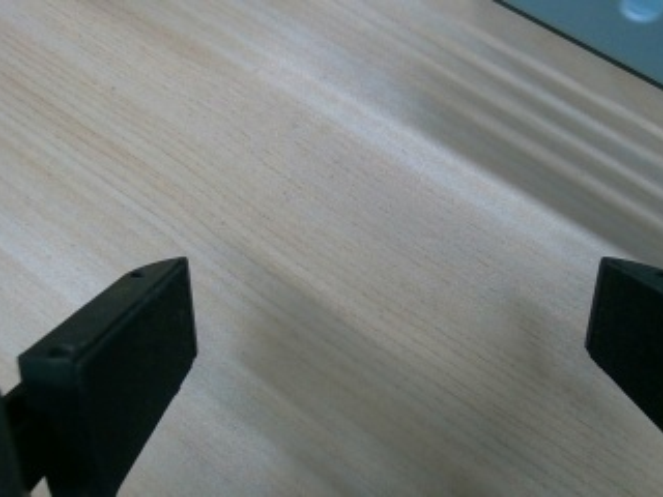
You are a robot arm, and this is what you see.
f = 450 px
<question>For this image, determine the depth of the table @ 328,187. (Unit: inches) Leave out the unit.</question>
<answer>4.8</answer>
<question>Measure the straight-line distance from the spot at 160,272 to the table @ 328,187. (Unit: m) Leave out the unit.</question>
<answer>0.055</answer>
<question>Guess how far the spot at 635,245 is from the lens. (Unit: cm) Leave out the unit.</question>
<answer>11.1</answer>
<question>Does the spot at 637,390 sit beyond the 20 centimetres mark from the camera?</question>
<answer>No</answer>
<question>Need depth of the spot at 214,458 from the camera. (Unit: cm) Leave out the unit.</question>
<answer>11.3</answer>
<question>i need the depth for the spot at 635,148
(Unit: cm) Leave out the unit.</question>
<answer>11.6</answer>
